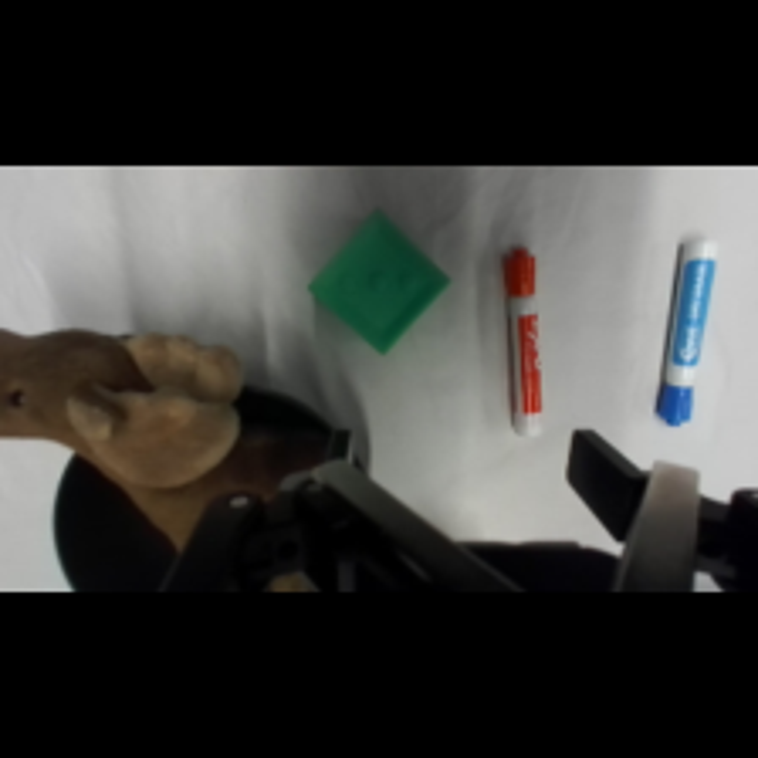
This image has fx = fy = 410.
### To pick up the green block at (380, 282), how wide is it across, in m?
~0.052 m

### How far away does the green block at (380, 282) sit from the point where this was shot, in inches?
~8.6 in

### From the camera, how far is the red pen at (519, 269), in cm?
~26.5 cm

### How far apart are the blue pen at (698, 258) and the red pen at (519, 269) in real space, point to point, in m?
~0.125 m

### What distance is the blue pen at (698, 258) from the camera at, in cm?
~27.6 cm

